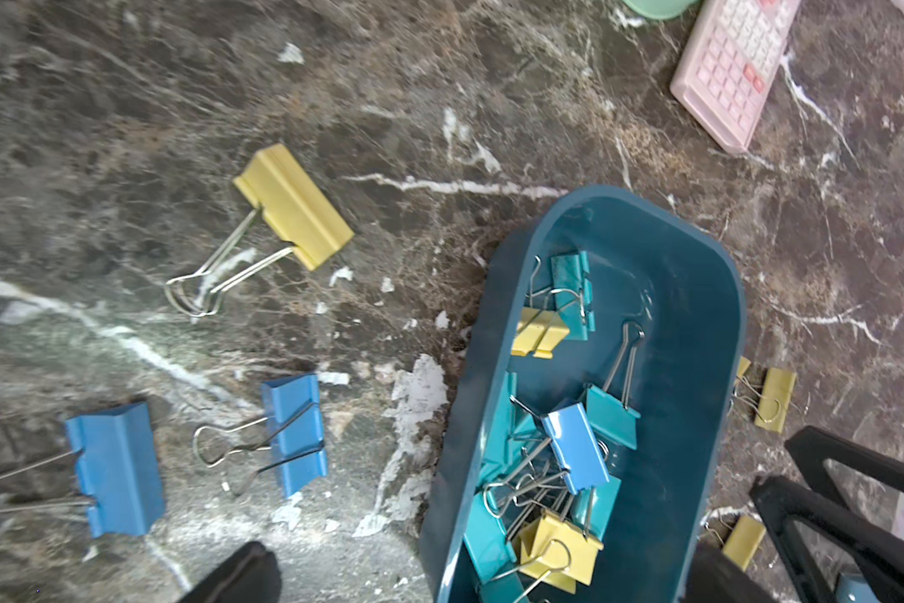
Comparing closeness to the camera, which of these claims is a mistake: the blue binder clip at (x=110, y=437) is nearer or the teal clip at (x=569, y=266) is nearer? The teal clip is nearer.
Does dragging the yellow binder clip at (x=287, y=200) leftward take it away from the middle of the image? Yes.
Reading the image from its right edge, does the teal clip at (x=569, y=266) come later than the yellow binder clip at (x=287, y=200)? No.
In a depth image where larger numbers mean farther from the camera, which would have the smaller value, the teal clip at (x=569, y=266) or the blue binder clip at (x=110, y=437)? The blue binder clip.
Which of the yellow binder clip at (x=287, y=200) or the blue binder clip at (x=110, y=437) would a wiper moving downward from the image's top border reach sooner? The yellow binder clip.
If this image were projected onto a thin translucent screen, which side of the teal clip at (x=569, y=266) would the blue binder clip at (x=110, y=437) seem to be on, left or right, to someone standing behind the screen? Right.
